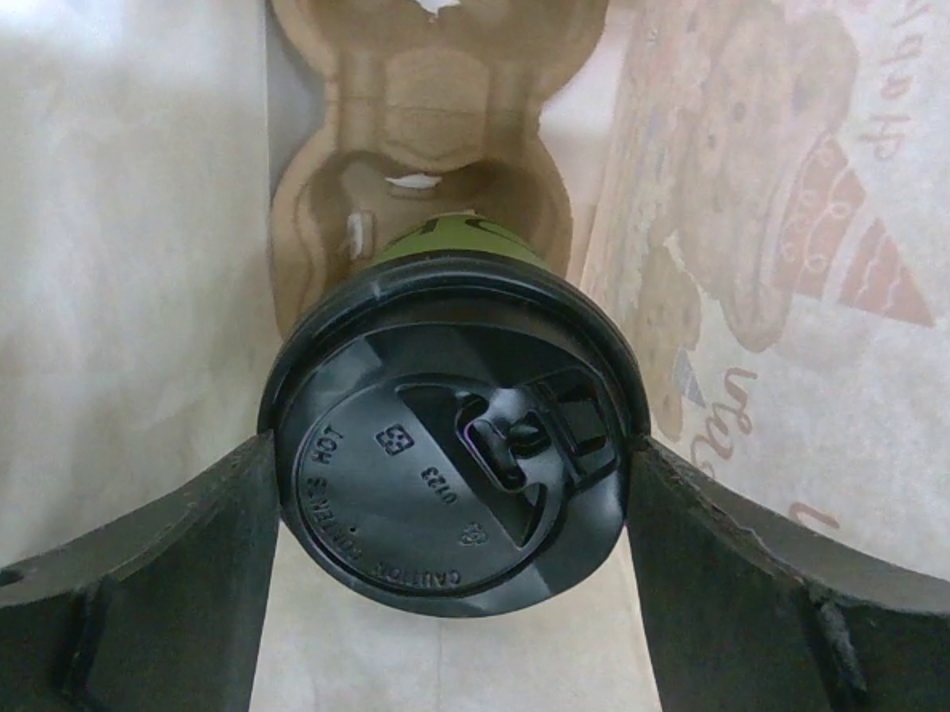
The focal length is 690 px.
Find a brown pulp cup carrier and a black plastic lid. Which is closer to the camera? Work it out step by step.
Brown pulp cup carrier: pixel (424, 149), depth: about 22.5 cm
Black plastic lid: pixel (453, 413), depth: about 13.8 cm
Compare the depths: 13.8 < 22.5
Closer: black plastic lid
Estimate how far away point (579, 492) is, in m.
0.143
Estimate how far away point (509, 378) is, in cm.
13.6
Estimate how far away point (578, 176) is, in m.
0.248
